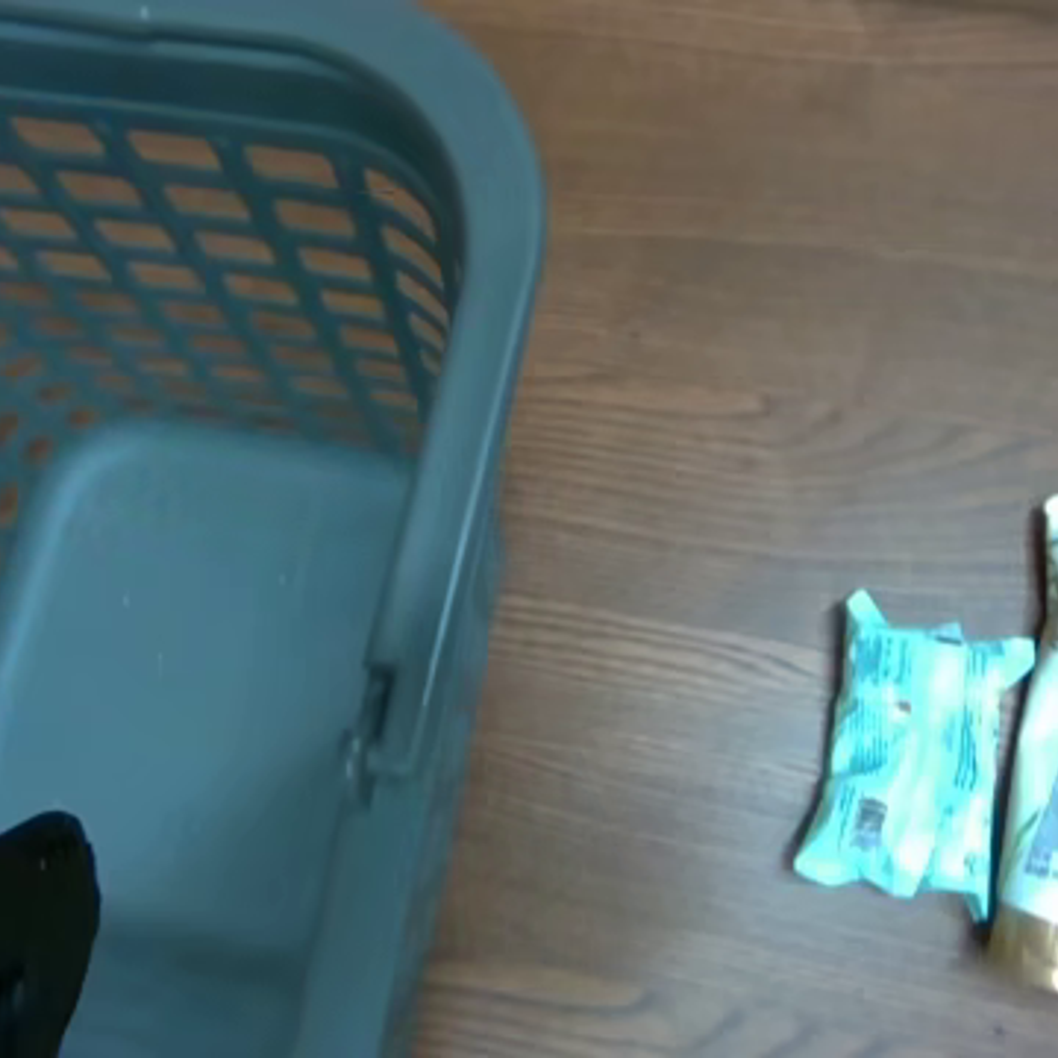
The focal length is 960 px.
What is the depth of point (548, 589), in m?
0.465
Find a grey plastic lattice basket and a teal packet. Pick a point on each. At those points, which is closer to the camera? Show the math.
Grey plastic lattice basket: at (89, 254), depth ≈ 32.4 cm
Teal packet: at (897, 836), depth ≈ 39.8 cm
Depths: 32.4 < 39.8
Closer: grey plastic lattice basket
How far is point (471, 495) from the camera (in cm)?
18.5
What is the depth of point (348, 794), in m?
0.173
